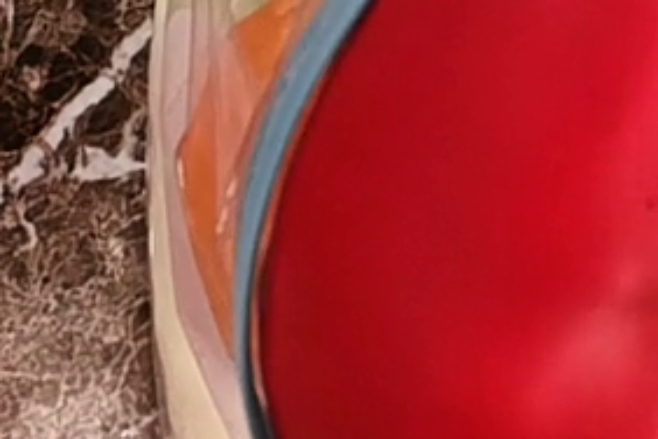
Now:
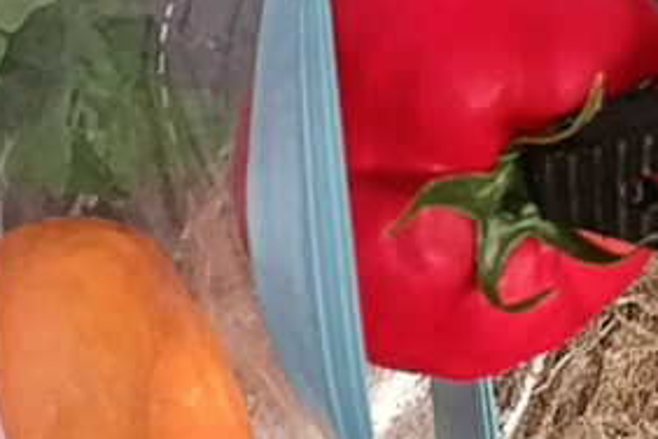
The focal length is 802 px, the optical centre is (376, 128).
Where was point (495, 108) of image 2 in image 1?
moved
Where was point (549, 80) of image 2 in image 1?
moved
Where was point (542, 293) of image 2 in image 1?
moved
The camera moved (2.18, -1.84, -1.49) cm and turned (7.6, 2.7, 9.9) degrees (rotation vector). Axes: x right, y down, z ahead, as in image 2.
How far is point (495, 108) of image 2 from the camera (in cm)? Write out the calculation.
In image 1: it moved, so can't triangulate
Depth ≈ 10.9 cm
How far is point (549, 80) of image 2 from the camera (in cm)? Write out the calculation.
In image 1: it moved, so can't triangulate
Depth ≈ 10.9 cm
